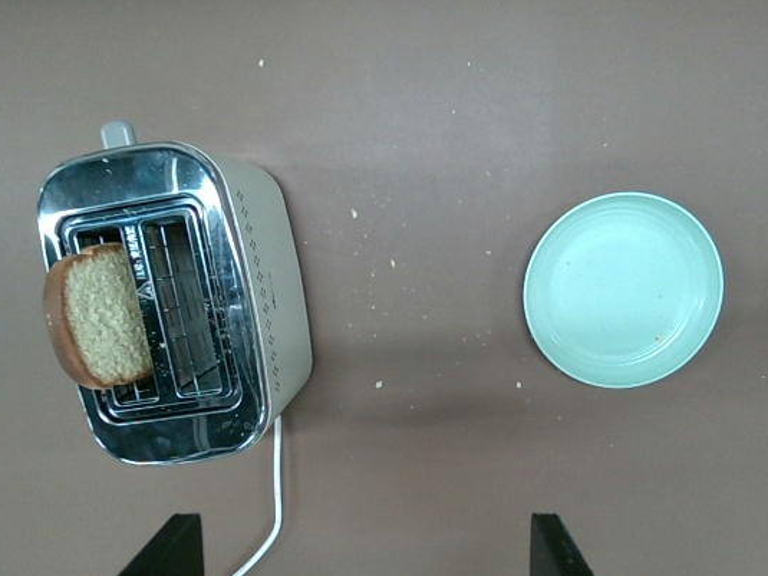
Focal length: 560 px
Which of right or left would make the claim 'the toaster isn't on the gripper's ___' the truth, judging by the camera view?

right

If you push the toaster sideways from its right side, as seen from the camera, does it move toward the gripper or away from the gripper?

away from the gripper

